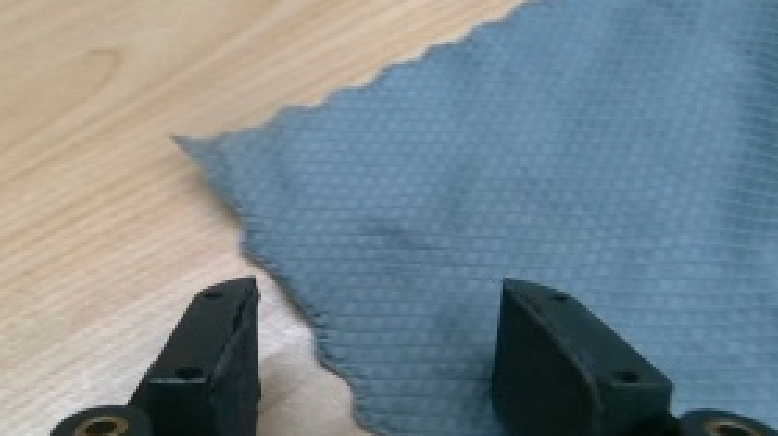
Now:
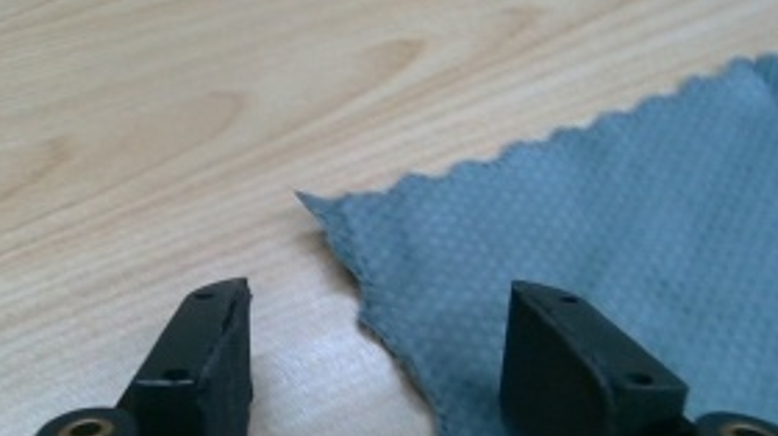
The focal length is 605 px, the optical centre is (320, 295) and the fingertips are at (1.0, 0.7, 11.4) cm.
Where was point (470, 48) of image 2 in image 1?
out of view
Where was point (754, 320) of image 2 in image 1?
[619, 205]
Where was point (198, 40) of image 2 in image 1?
[76, 0]
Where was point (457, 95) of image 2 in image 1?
[328, 25]
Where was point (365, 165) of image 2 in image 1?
[240, 103]
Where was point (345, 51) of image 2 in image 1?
out of view
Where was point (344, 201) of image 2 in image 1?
[222, 140]
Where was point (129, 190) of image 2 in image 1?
[17, 154]
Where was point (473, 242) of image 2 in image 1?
[350, 165]
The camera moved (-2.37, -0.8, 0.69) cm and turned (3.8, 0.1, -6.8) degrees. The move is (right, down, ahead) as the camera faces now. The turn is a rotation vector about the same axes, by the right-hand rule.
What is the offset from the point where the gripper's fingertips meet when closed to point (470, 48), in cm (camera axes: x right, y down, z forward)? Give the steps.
In image 1: out of view, so can't triangulate
Estimated depth ≈ 15.9 cm
Right of the camera = (x − centre x) × depth / focal length = (470 − 320) × 15.9 / 605 = 3.9 cm
Down from the camera = (y − centre y) × depth / focal length = (48 − 295) × 15.9 / 605 = -6.5 cm
From the fingertips = (right, down, depth) − fingertips = (3.9, -6.5, 15.9) − (1.0, 0.7, 11.4) = (2.9, -7.2, 4.5) cm
Between the fingers? no
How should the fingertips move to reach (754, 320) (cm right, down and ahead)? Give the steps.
In image 1: (619, 205)
Lens distortion: small
Corrected for the turn = (619, 205) rotated by (-3.8, -0.1, 6.8) degrees = (622, 281)
Shift in x = 622 − 754 = -132 px
Pixels from centre = 622 − 320 = 302 px
Depth = (focal length × move right − pixels from centre × move ahead) / shift = (605 × (-2.37) − 302 × 0.69) / (-132) = (-1433.85 − 208.38) / (-132) = -1642.23 / (-132) = 12.4 cm
Right of the camera = (x − centre x) × depth / focal length = (754 − 320) × 12.4 / 605 = 8.9 cm
Down from the camera = (y − centre y) × depth / focal length = (320 − 295) × 12.4 / 605 = 0.5 cm
From the fingertips = (right, down, depth) − fingertips = (8.9, 0.5, 12.4) − (1.0, 0.7, 11.4) = (7.9, -0.2, 1.0) cm
Between the fingers? no
